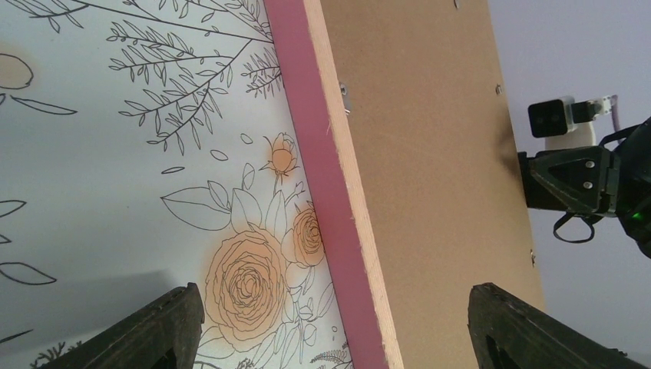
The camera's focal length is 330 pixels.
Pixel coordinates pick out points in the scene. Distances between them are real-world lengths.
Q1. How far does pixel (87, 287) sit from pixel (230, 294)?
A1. 1.7 inches

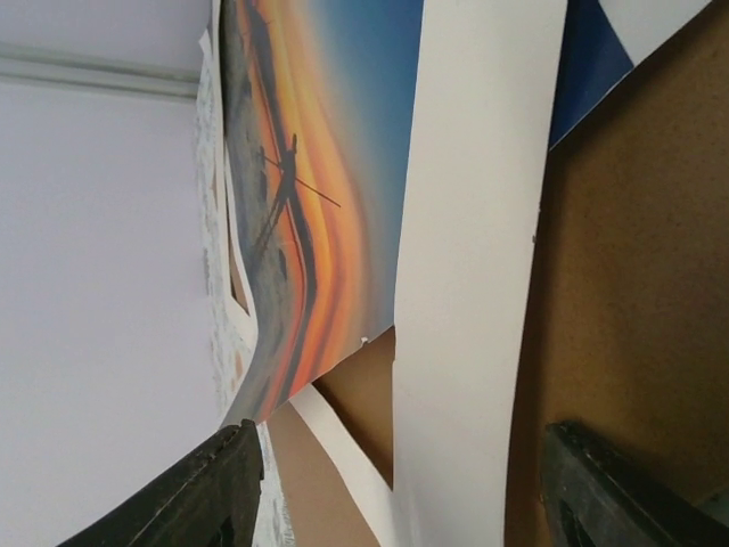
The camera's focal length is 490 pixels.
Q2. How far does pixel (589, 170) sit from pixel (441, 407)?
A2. 2.5 inches

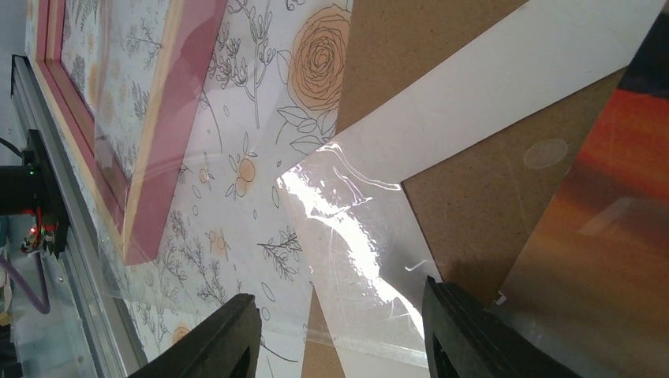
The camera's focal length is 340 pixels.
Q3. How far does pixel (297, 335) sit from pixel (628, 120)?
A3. 5.3 inches

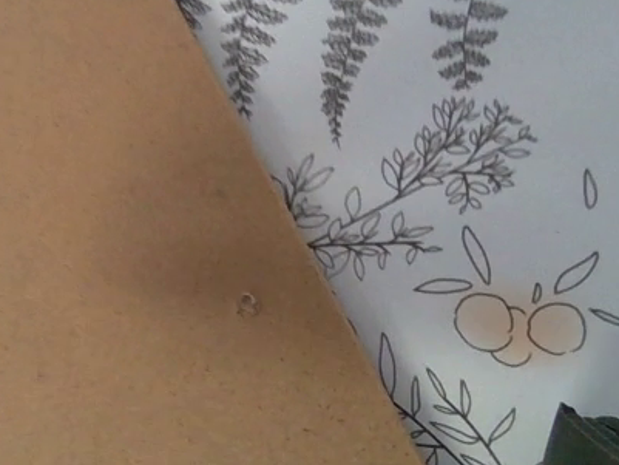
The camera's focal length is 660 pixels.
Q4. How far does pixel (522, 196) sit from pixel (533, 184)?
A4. 0.1 inches

